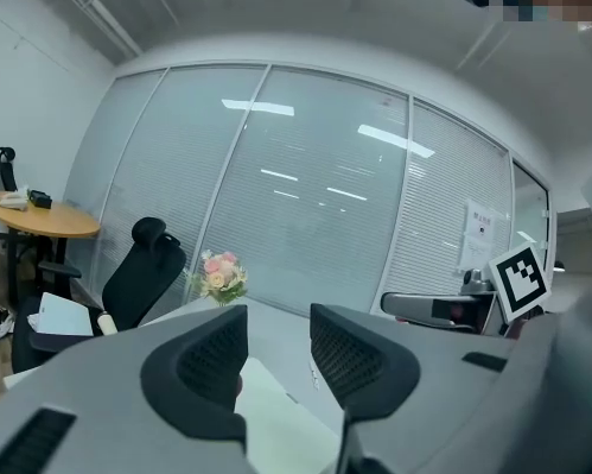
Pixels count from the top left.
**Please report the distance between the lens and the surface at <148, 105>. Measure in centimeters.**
Roughly 112.6 cm.

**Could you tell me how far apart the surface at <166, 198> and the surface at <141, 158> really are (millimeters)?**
Roughly 512 mm.

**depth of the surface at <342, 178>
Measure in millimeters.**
Roughly 1048 mm.

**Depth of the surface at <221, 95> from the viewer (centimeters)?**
Roughly 109.0 cm.

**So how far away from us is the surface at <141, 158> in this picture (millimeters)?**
Roughly 1101 mm.

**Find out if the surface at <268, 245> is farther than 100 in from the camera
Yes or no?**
No.

